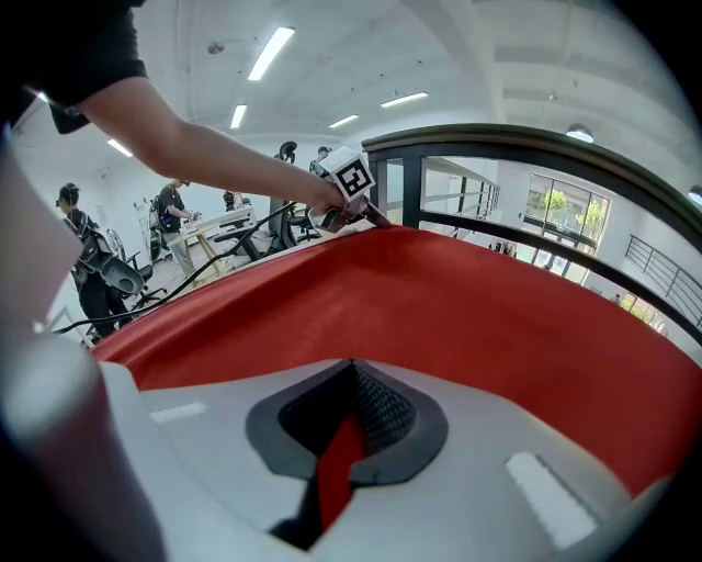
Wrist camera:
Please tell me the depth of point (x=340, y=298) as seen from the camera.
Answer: Roughly 193 mm
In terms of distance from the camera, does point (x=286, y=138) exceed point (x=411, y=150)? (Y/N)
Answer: Y
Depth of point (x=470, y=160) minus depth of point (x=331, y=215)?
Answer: Roughly 2885 mm
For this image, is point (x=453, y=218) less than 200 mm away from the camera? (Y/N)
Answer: N
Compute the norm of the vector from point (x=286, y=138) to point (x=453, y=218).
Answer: Roughly 6485 mm
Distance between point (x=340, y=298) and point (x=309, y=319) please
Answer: Roughly 45 mm
